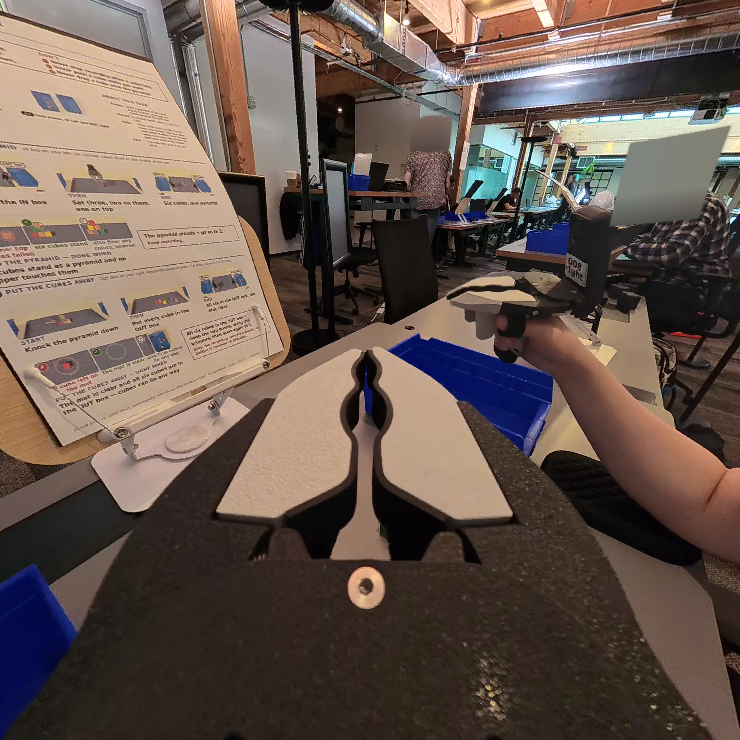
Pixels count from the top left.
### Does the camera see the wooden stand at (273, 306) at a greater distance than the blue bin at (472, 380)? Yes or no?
no

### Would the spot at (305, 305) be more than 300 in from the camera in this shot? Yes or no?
no

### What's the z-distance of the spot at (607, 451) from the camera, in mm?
It's 401 mm away.

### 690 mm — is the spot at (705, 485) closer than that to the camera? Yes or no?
yes

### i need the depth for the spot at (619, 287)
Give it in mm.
It's about 1366 mm away.

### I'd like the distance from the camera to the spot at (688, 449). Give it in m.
That's 0.372 m.

